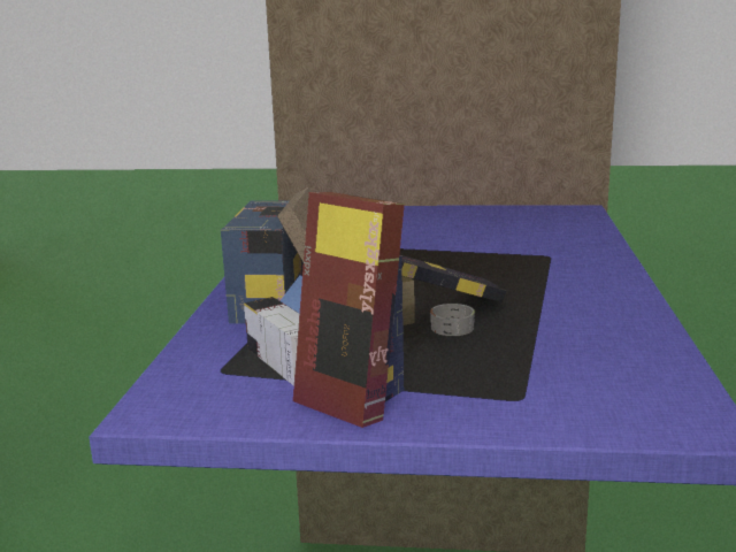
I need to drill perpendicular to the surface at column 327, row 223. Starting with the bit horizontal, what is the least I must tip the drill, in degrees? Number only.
11
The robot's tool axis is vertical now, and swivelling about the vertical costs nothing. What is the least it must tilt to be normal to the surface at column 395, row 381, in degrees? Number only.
90
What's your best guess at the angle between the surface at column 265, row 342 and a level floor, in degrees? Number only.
90
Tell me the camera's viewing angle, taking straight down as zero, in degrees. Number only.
71
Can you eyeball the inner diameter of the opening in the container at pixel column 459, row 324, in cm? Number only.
4
